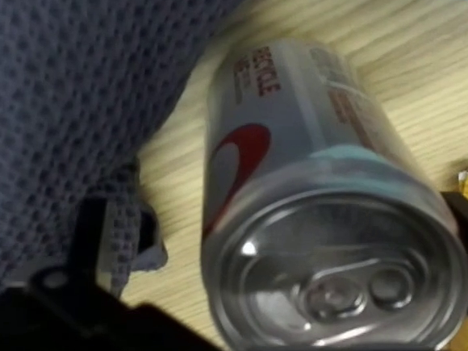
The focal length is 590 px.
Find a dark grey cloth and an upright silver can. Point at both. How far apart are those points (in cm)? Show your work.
Dark grey cloth: at (23, 46), depth ≈ 15.1 cm
Upright silver can: at (306, 119), depth ≈ 14.2 cm
Difference across the image ≈ 7.3 cm
Depth difference = 15.1 − 14.2 = 0.9 cm
Total distance = √(difference across the image² + depth difference²) = √(7.3² + 0.9²) = 7.4 cm
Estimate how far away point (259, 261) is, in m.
0.12
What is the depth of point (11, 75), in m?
0.15
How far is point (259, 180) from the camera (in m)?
0.13
